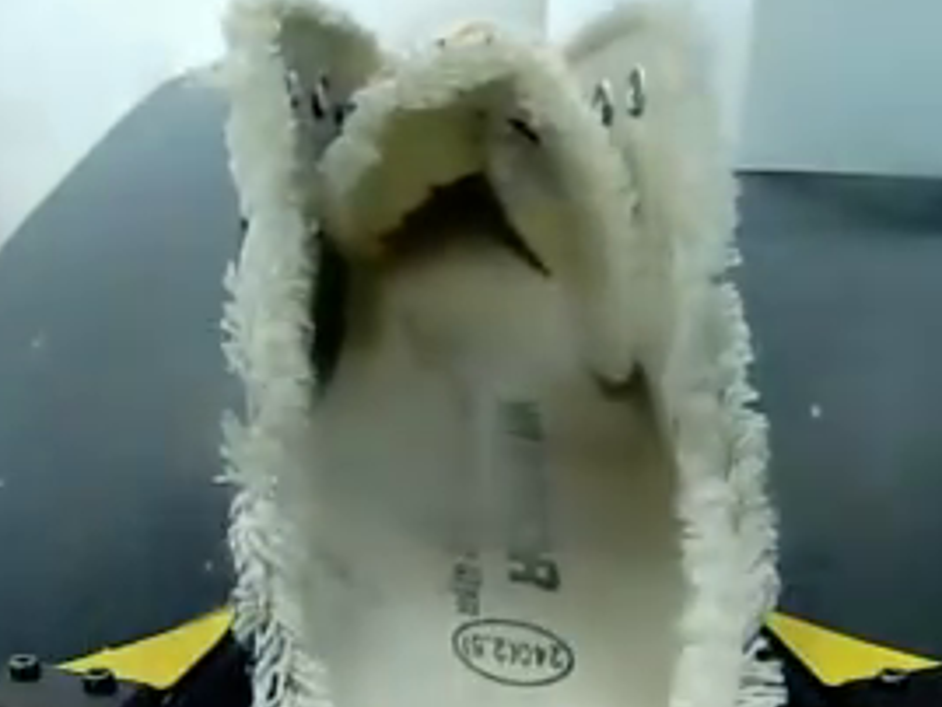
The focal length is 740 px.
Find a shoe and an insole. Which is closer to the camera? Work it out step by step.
Shoe: at (495, 442), depth ≈ 13.5 cm
Insole: at (495, 551), depth ≈ 11.3 cm
Compare the depths: 11.3 < 13.5
Closer: insole
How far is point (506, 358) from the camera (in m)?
0.149
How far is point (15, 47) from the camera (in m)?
1.255
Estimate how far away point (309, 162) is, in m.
0.113
